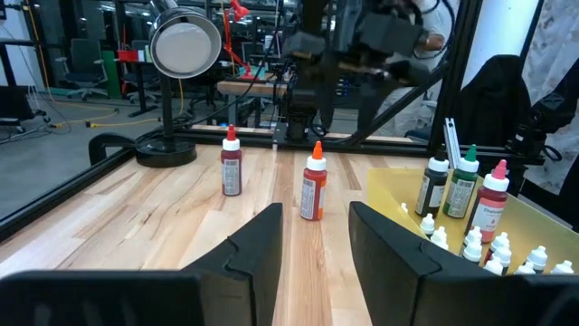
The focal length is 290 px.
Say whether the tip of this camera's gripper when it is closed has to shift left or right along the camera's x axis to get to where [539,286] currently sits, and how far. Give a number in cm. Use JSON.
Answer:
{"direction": "right", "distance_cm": 2.0}

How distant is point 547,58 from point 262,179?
2.97 metres

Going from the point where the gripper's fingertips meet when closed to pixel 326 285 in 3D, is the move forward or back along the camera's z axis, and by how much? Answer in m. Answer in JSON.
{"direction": "forward", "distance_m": 0.215}

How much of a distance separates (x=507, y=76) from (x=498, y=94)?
10.6 cm

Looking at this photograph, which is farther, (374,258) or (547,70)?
(547,70)

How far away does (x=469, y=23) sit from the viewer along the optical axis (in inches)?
26.96

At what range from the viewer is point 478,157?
0.76 meters

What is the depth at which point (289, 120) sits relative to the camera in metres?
0.74

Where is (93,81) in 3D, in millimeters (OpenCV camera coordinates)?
(-2516, -1062, 3679)

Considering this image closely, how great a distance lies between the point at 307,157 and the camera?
2.347 ft

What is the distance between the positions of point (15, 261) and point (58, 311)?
1.361 feet

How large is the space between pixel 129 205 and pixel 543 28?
3.36m

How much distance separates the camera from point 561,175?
138.5 centimetres

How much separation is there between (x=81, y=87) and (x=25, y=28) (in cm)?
78.1

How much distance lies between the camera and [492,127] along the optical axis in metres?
1.54

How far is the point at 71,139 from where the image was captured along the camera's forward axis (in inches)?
113.41

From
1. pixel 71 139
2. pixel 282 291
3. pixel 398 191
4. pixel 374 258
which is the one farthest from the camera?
pixel 71 139

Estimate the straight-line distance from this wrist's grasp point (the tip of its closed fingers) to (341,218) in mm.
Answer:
362

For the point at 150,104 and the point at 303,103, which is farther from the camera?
the point at 150,104

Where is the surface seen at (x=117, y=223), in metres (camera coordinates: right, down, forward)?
(-0.245, 0.081, 0.408)

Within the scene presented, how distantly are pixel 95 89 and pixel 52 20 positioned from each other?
0.85 metres

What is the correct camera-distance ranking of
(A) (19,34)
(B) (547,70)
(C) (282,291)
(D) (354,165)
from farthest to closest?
1. (A) (19,34)
2. (B) (547,70)
3. (D) (354,165)
4. (C) (282,291)

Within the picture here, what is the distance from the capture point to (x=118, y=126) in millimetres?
3211

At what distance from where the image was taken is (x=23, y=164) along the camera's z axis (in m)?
2.31

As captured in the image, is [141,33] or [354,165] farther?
[141,33]

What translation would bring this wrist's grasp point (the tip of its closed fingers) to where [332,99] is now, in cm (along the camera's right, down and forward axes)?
(3.9, -9.9, 24.4)

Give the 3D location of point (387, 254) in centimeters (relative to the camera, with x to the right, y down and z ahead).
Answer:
(2.4, 2.2, 7.3)
